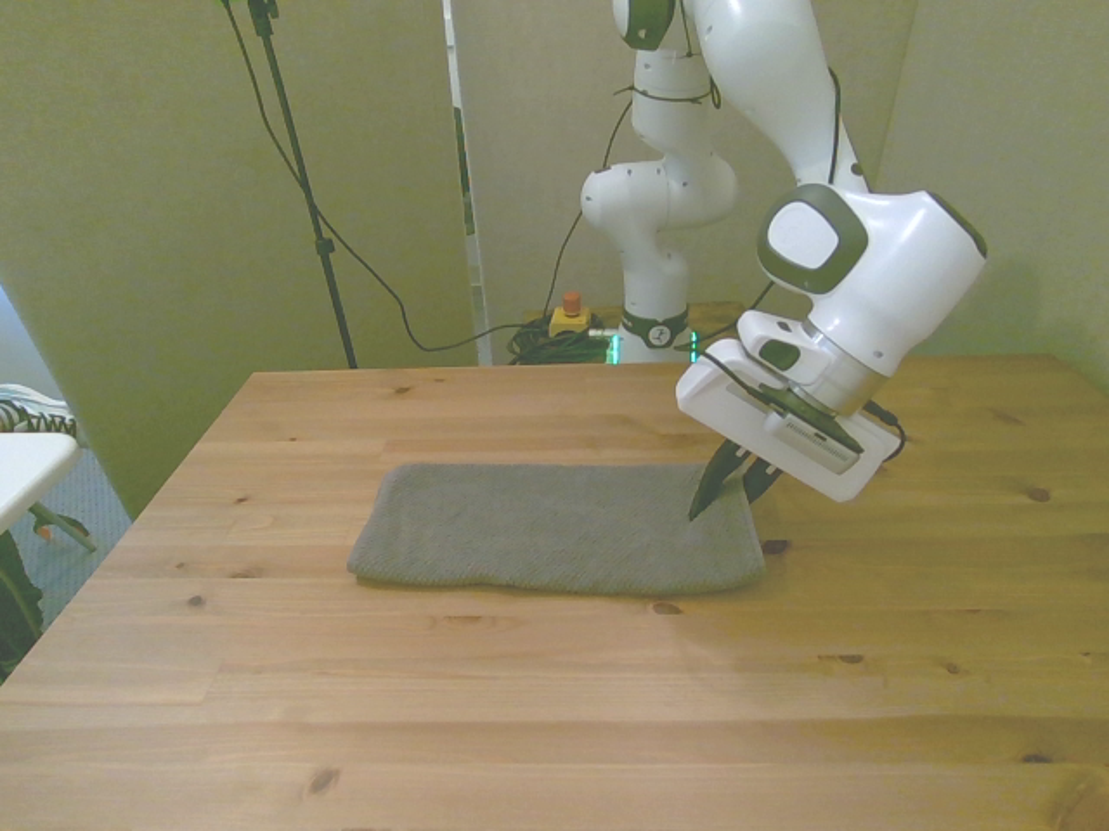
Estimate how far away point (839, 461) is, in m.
0.619
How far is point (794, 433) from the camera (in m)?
0.611
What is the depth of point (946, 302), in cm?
52.8
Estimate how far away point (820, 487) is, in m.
0.633
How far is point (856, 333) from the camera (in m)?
0.548
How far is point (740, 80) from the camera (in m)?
0.669
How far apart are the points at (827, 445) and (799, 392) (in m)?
0.067
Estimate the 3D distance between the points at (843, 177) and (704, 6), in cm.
21.9
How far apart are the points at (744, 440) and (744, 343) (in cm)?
9.8
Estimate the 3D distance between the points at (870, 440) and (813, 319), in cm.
12.5
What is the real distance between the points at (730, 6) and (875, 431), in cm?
42.4
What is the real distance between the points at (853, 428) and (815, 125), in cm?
31.6
